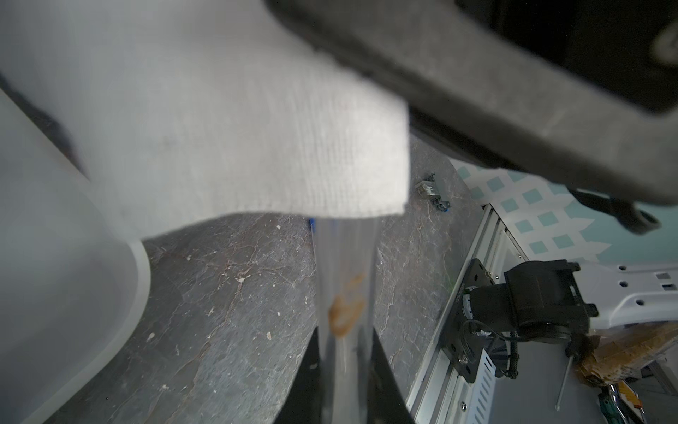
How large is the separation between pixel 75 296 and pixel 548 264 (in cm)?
46.9

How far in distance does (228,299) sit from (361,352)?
0.175m

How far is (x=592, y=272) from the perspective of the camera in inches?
10.98

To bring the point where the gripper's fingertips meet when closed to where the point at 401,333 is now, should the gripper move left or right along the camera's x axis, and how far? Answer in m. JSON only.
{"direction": "right", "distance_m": 0.076}

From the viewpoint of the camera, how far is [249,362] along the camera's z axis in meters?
0.201

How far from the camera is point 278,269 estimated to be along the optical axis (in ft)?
0.805

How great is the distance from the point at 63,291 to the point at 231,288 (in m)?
0.104

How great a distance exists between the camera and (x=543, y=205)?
0.539 meters

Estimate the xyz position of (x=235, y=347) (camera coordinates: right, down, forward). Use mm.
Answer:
(-90, 112, 200)

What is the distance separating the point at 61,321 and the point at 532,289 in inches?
17.77

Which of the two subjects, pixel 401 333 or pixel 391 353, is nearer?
pixel 391 353

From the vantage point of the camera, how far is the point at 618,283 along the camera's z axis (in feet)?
0.856

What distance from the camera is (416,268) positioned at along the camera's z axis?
14.27 inches

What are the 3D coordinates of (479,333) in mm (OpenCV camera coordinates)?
(210, 182, 363)

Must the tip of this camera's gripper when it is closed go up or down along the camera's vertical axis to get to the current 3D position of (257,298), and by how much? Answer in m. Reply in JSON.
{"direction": "down", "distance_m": 0.031}

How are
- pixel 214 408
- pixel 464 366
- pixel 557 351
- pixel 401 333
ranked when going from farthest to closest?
pixel 557 351 → pixel 464 366 → pixel 401 333 → pixel 214 408

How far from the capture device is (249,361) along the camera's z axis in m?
0.202

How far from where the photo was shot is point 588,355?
1.633ft

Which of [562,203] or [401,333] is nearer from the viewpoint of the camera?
[401,333]

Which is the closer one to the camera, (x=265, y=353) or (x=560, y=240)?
(x=265, y=353)

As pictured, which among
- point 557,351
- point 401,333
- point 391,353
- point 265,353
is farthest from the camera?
point 557,351

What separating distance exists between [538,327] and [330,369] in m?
0.343

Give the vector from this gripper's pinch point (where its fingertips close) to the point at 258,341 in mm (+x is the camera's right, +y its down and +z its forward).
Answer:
(-75, 62, 116)

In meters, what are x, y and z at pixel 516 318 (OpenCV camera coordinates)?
(0.231, 0.140, 0.314)

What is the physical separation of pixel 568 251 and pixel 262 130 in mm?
747

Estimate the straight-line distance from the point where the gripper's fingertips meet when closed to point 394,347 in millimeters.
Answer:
229

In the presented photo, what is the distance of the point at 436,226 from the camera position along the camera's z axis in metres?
0.439
